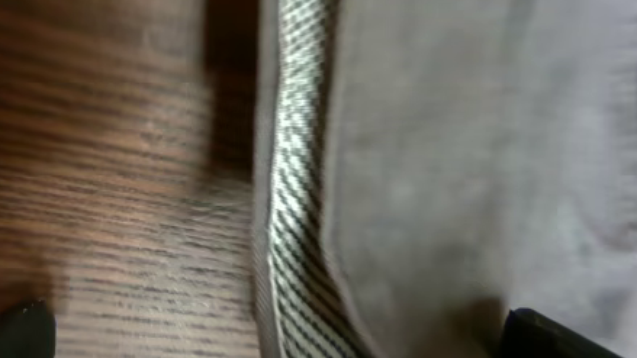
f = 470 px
> How much do the fingers need to go left or right to get in line with the grey garment @ column 534, row 181, in centimetres? Round it.
7 to the right
> Could you estimate how far the grey garment @ column 534, row 181 is from the camera, in centimetres? Round it.
12
